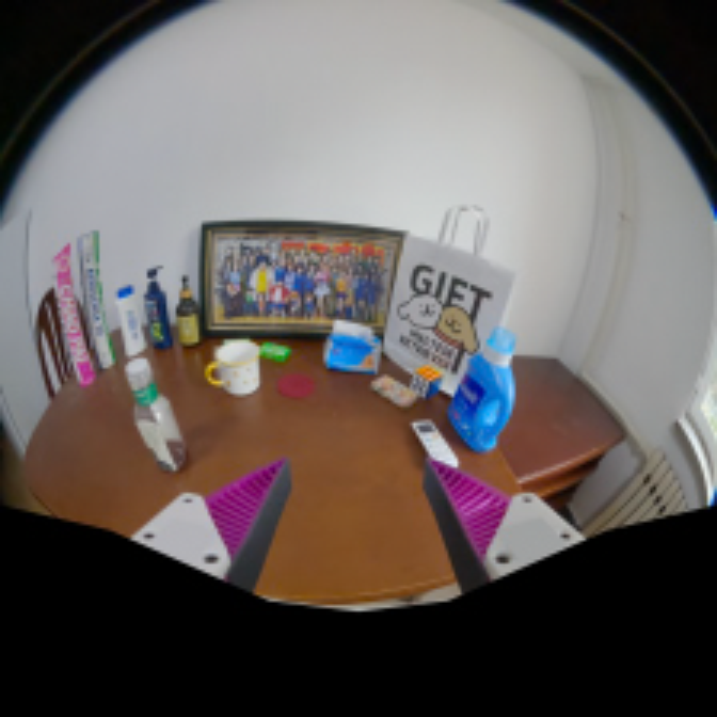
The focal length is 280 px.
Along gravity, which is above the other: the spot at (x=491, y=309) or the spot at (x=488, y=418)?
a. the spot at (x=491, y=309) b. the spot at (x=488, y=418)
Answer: a
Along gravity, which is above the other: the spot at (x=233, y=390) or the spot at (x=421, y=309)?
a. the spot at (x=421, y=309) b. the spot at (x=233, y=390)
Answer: a
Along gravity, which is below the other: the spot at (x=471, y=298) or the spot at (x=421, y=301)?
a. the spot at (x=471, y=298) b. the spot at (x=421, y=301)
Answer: b
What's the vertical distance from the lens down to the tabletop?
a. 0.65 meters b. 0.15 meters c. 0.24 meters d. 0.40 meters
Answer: d
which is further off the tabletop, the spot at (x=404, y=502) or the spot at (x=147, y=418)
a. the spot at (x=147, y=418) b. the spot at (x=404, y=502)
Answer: a
